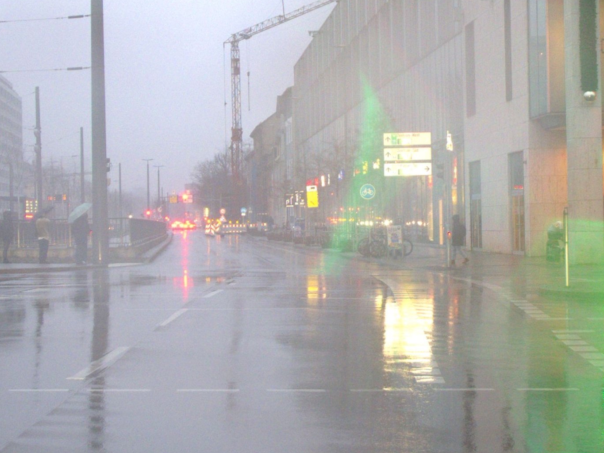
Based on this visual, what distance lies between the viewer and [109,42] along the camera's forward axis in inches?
1770

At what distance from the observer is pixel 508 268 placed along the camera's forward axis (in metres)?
56.0

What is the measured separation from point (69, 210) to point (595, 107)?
52.2 feet

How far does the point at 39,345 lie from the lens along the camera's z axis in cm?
3892

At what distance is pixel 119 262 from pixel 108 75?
6046mm

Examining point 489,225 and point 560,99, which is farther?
point 489,225

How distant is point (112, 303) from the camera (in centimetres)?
4514

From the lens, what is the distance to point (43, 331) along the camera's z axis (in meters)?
39.0

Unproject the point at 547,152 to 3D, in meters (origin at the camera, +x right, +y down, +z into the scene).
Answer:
(8.15, -2.43, 50.51)

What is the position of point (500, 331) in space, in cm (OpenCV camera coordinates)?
(731, 384, 5590)

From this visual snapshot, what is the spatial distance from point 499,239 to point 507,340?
13.7 ft

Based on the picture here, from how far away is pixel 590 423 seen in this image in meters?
44.6

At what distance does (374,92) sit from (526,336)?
10.5m

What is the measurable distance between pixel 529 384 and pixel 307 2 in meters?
16.1

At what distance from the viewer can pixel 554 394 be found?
50.8 meters

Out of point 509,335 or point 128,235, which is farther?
point 509,335

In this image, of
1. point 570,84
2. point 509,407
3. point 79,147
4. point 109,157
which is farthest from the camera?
point 509,407

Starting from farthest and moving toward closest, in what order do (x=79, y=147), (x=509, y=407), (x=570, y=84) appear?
(x=509, y=407), (x=570, y=84), (x=79, y=147)

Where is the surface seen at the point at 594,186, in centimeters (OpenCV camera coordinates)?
(861, -118, 4470)

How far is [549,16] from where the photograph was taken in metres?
49.3

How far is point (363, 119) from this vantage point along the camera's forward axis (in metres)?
56.4

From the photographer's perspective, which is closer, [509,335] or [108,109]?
[108,109]

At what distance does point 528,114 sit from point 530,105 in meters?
0.38
